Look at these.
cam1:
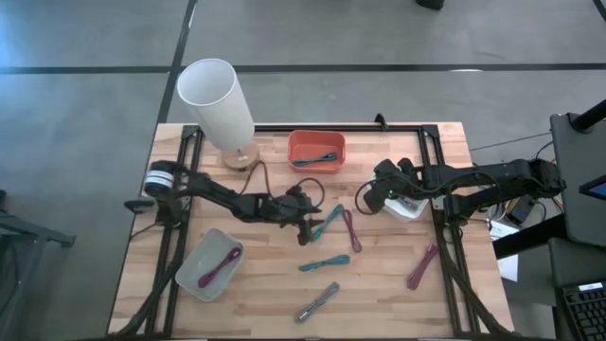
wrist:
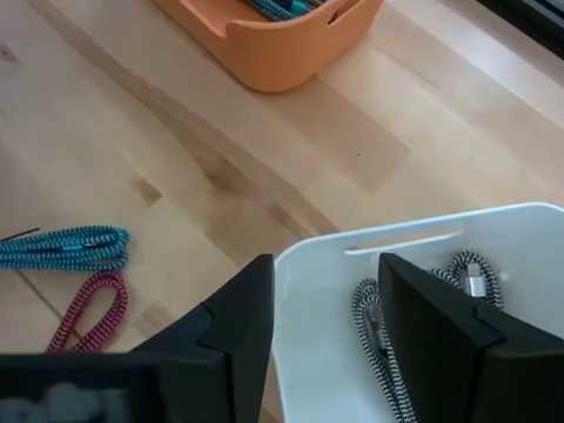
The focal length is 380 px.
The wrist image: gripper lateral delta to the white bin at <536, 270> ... right: 0.103 m
